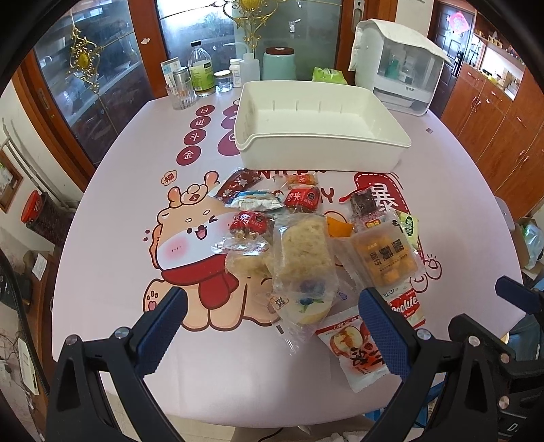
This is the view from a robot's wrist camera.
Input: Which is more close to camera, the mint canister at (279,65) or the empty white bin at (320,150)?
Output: The empty white bin
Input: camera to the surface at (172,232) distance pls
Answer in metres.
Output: ~0.309 metres
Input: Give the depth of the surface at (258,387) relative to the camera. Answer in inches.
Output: ~8.0 inches
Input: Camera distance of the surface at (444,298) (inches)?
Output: ~9.4 inches
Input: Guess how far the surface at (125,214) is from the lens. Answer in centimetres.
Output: ~33.0 centimetres
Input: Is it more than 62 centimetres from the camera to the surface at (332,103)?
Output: Nope
